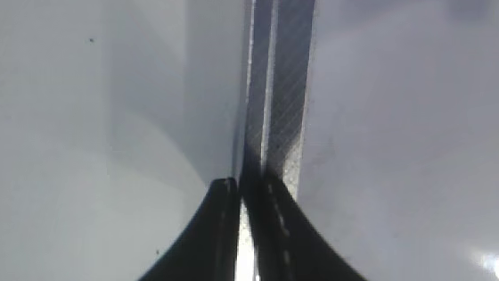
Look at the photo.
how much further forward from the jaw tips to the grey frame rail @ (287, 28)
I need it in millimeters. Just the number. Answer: 21
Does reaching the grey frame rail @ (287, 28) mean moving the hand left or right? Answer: right
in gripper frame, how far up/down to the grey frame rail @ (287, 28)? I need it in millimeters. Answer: 49 up
